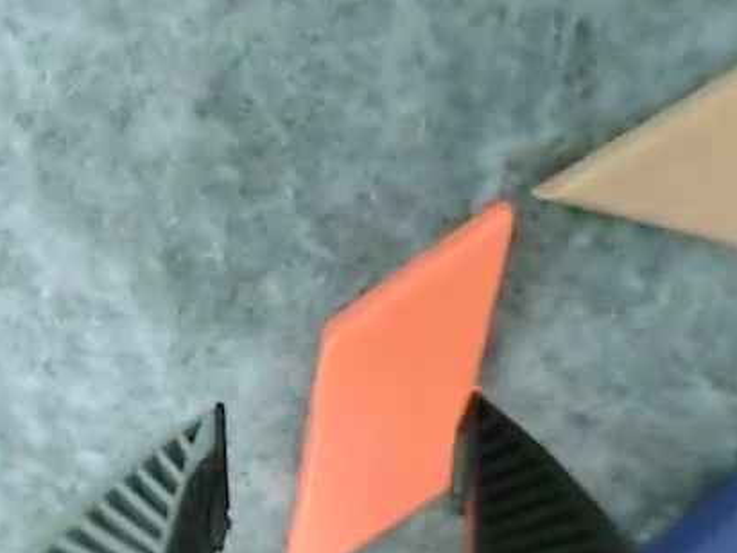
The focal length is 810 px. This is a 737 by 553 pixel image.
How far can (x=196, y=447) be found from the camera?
108mm

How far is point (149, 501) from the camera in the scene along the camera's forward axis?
0.322 ft

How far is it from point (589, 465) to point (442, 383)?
0.034 meters

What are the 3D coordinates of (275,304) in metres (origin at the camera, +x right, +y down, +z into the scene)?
(-0.014, 0.004, 0.125)

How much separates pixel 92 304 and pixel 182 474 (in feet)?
0.113

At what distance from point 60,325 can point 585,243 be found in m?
0.081

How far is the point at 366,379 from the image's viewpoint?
0.122 m

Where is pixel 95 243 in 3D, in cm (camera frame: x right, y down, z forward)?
(-4.1, -0.5, 11.9)

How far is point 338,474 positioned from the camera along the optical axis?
0.127 m

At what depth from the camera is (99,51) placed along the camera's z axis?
11.3 cm

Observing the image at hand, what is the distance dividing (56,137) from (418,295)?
57mm

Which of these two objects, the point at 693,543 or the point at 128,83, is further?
the point at 693,543

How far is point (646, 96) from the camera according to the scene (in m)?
0.123

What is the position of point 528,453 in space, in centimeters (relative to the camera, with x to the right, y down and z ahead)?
(2.0, 2.3, 10.6)

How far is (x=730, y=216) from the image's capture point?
12.3cm

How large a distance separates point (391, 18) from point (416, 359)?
0.160ft

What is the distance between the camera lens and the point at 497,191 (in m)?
0.124

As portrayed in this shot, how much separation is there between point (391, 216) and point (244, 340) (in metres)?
0.030

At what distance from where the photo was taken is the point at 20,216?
118mm
